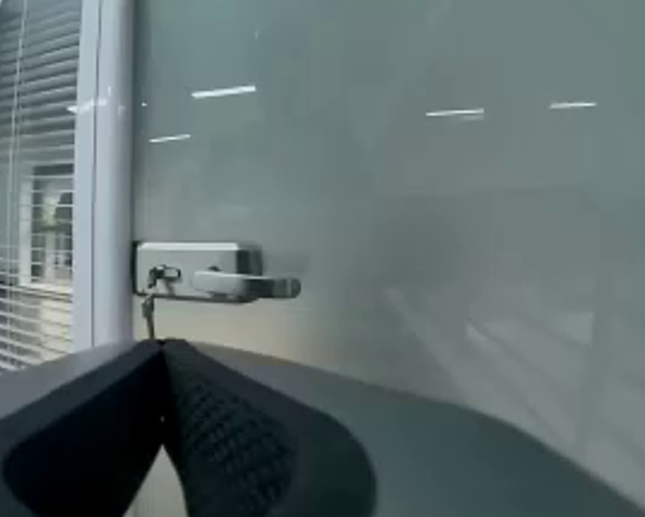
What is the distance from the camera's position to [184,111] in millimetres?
425

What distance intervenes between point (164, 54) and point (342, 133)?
0.881ft

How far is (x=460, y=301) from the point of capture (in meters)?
0.470

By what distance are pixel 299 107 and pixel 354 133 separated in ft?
0.245

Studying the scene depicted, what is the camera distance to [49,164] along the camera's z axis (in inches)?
15.89

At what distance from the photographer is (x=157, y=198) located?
43.8 cm

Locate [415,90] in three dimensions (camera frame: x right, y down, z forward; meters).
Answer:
(0.124, -0.195, 0.437)

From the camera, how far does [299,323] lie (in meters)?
0.463

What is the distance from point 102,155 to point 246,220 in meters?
0.210

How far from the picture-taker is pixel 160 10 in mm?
403

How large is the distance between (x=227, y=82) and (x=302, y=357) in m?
0.360

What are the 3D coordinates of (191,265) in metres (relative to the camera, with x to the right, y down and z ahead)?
(-0.157, 0.013, 0.435)

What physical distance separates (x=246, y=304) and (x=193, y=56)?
33.8cm

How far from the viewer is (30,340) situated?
0.430 m

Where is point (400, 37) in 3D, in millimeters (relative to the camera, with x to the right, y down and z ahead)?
(117, -264, 427)

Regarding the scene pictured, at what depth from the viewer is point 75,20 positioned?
0.370 meters

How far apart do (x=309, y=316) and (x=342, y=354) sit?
62mm

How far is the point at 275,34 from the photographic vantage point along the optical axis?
418 millimetres
